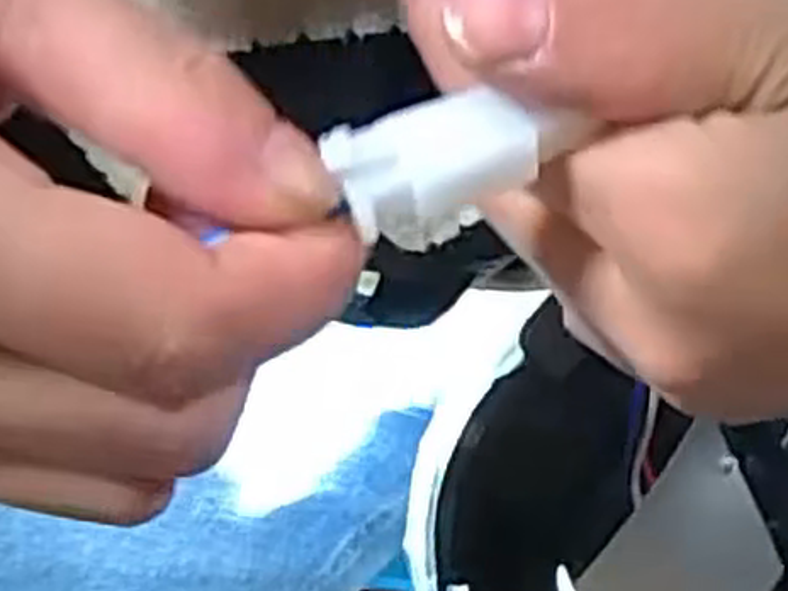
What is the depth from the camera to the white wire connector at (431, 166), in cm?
15.7
